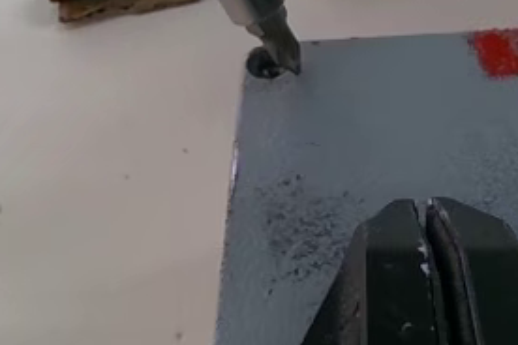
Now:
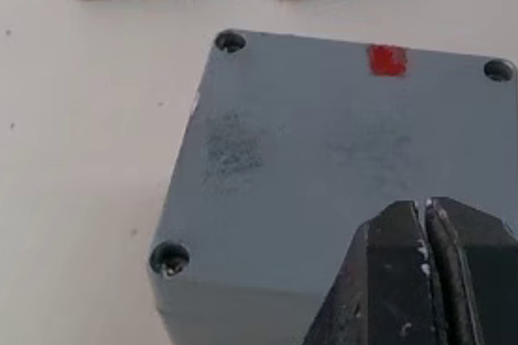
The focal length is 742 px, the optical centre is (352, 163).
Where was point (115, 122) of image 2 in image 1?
[131, 184]
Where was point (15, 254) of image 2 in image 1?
out of view
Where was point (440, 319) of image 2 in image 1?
on the gripper
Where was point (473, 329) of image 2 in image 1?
on the gripper
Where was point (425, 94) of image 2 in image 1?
out of view
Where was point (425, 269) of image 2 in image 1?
on the gripper
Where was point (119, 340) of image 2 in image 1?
out of view
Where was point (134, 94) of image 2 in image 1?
[149, 142]
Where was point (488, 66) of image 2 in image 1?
out of view
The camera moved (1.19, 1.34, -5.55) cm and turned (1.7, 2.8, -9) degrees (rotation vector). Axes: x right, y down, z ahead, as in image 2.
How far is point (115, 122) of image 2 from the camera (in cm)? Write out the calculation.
In image 1: (131, 184)
Lens distortion: small
Corrected for the turn = (131, 184) rotated by (-1.7, -2.8, 9) degrees = (89, 168)
Disparity in y = 168 - 122 = 46 px
Pixels from centre = 168 - 163 = 5 px
Depth = (focal length * move down - pixels from centre * move ahead) / disparity = (742 * 1.34 - 5 * (-5.55)) / 46 = (994.28 - (-27.75)) / 46 = 1022.03 / 46 = 22.2 cm
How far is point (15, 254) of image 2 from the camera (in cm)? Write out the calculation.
In image 1: out of view, so can't triangulate
Depth: about 19.0 cm
